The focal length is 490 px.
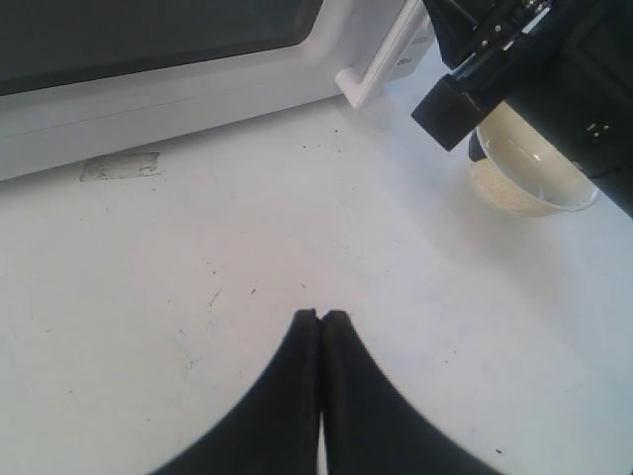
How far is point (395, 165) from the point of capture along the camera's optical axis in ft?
1.444

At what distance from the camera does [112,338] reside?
11.10 inches

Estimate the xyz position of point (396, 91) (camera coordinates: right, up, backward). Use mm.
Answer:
(84, 128, -503)

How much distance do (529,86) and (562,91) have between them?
1.2 cm

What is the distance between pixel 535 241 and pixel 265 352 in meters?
0.274

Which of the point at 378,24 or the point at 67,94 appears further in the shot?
the point at 378,24

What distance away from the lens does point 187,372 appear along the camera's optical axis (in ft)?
0.932

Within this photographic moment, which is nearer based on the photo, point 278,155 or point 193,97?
point 193,97

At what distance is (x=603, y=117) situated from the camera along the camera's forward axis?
181 millimetres

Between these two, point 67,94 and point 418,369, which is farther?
point 418,369

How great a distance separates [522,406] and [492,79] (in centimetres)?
26.1

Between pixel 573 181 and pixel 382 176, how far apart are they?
17.2 centimetres

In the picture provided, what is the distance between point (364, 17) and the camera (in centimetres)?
32.6

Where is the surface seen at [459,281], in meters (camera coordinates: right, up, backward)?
(0.114, -0.052, -0.387)

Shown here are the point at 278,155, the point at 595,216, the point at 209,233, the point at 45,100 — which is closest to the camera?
the point at 45,100

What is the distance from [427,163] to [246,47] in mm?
219

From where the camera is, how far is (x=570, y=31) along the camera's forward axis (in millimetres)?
175

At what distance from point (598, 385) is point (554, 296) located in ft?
0.241

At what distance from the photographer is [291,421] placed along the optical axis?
72mm

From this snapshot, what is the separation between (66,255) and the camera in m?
0.301

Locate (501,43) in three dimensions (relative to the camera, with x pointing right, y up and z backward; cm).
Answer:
(6.9, 6.4, -18.1)

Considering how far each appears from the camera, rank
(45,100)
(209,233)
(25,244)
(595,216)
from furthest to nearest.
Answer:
1. (595,216)
2. (209,233)
3. (25,244)
4. (45,100)

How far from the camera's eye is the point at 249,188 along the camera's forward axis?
1.228 feet
